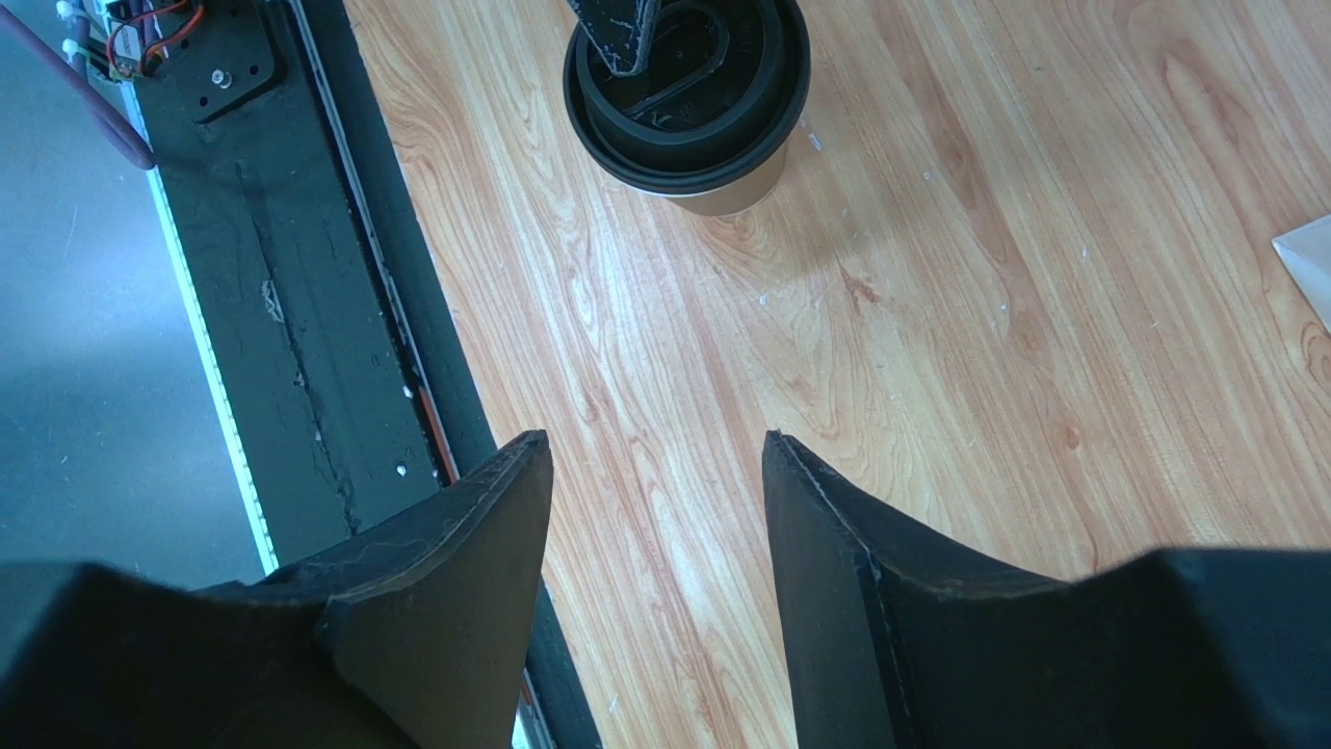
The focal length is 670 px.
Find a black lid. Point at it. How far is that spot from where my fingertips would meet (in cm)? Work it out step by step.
Where the fingertips would meet: at (654, 449), depth ≈ 14.9 cm
Black lid: at (681, 126), depth ≈ 22.6 cm
Ahead = object depth - fingertip depth = 22.6 - 14.9 = 7.7 cm
Right of the fingertips ≈ 0.9 cm
Down from the fingertips ≈ -10.0 cm
Distance = √(ahead² + right² + down²) = √(7.7² + 0.9² + (-10.0)²) = 12.7 cm
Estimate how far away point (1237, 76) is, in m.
0.277
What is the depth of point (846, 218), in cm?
31.7
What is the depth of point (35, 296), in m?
0.448
